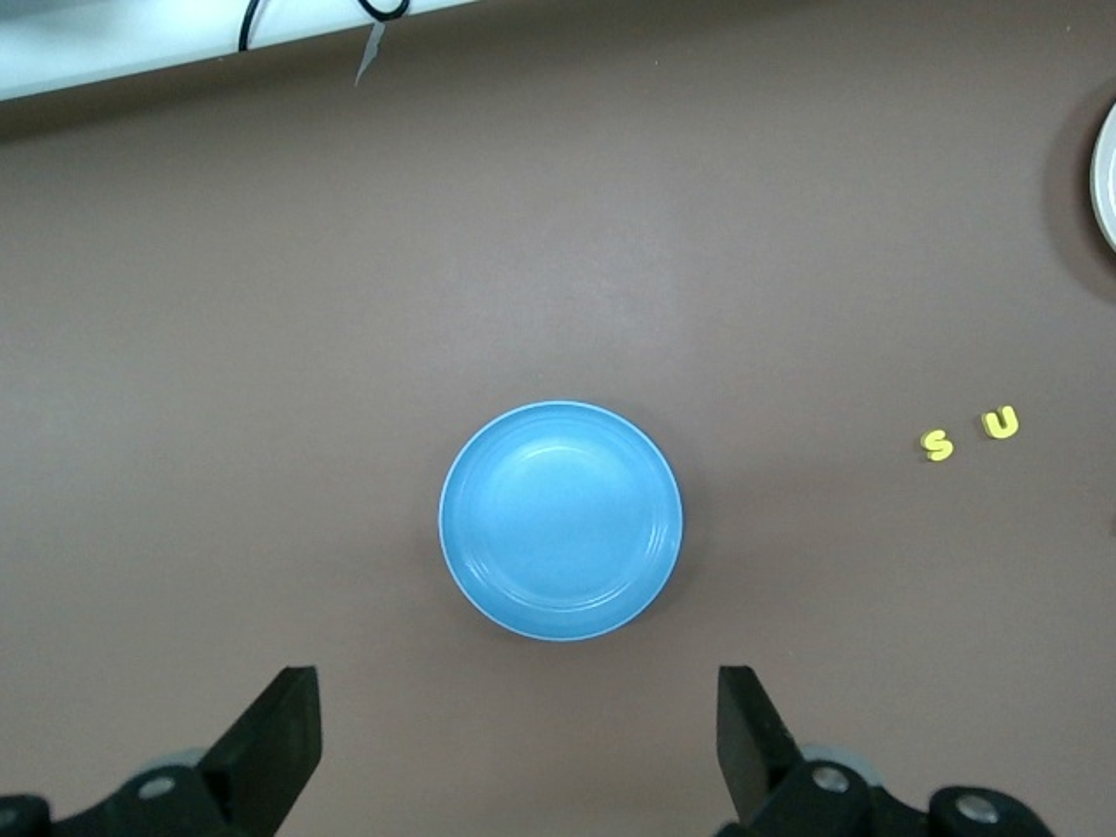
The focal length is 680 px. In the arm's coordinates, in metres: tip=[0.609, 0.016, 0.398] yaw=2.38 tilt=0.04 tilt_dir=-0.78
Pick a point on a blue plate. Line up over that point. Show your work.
Blue plate: at (562, 520)
Going straight down, the gripper lands at: (573, 458)
Offset right in the picture ≈ -0.010 m
Offset up in the picture ≈ -0.051 m
Picture right, in the arm's axes = (cos(yaw), sin(yaw)) = (cos(2.38), sin(2.38)) = (-0.724, 0.690)
Picture up, in the arm's axes = (-sin(yaw), cos(yaw)) = (-0.690, -0.724)
Move = offset right × picture right + offset up × picture up = -0.010 × (-0.724, 0.690) + (-0.051) × (-0.690, -0.724) = (0.042, 0.030) m
Goal = tip + move = (0.609, 0.016) + (0.042, 0.030) = (0.651, 0.046) m
Length of the move = √(0.042² + 0.030²) = 0.052 m
Lined up before moving (within 0.02 m)? 0.052 ≥ 0.02, so no
